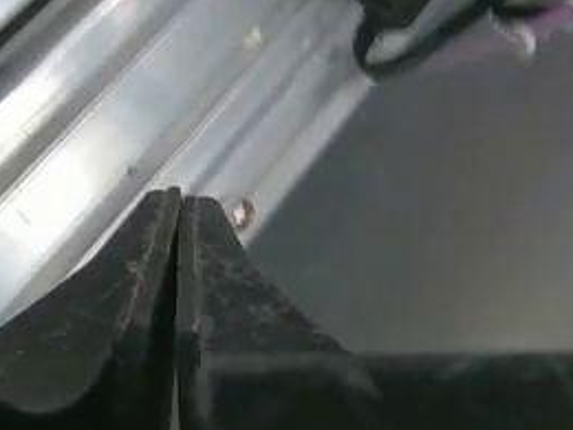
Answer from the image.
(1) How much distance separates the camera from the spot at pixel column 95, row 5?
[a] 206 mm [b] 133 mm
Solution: a
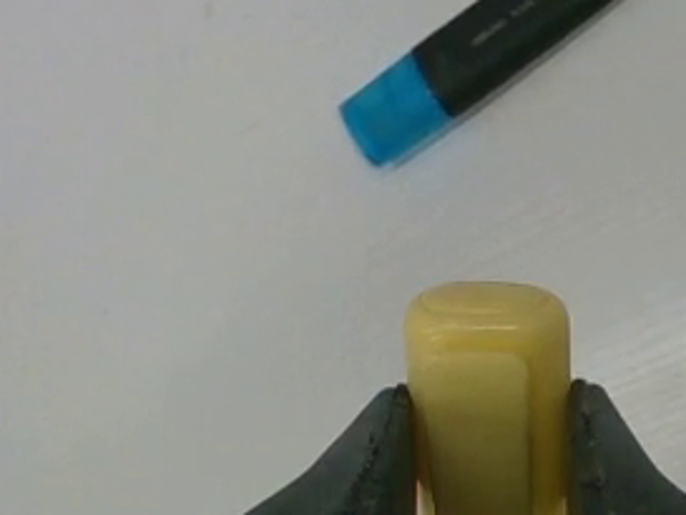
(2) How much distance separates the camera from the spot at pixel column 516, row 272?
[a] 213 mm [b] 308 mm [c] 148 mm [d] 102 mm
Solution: b
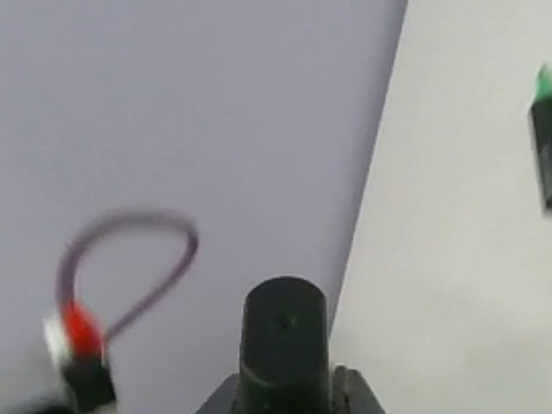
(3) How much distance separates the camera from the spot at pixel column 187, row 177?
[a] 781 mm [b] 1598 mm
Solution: a
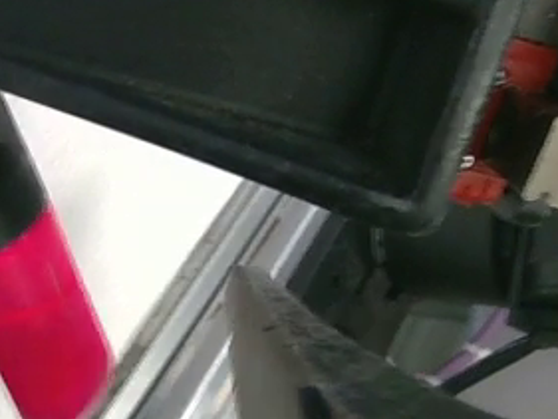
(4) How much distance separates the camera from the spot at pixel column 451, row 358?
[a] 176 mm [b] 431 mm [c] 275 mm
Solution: b
